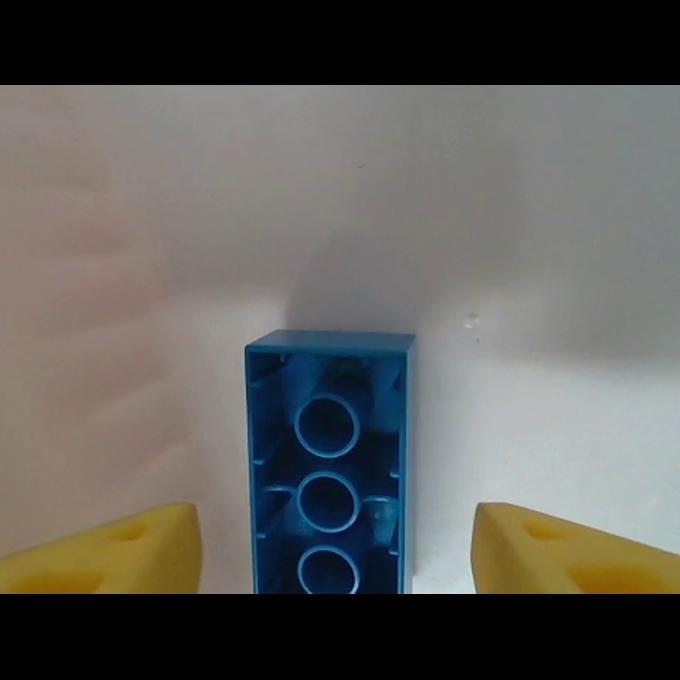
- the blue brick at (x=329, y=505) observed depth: 0.118 meters
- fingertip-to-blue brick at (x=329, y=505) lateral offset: left: 0.001 meters
